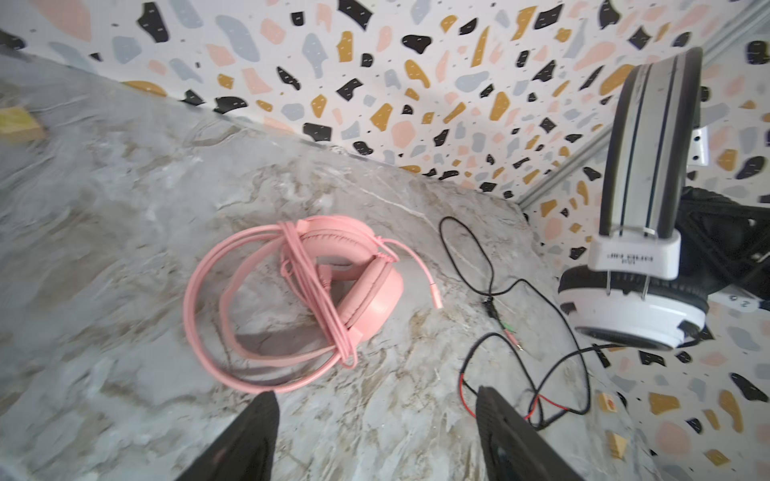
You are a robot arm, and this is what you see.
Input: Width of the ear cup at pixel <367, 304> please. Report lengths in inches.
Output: About 1.9 in
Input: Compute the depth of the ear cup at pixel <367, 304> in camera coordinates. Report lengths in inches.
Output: About 11.2 in
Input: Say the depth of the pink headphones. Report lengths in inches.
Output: About 12.0 in
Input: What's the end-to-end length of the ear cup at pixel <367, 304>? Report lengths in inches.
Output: About 3.2 in
